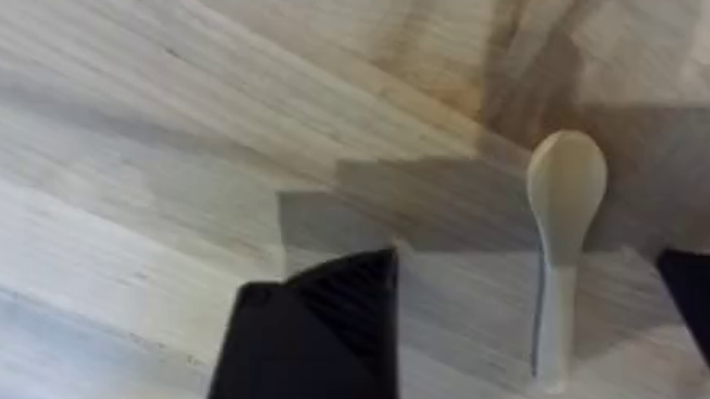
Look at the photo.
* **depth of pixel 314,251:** 20.8 cm
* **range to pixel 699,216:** 19.3 cm
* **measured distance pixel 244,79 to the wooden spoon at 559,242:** 11.5 cm
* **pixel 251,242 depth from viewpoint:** 20.7 cm
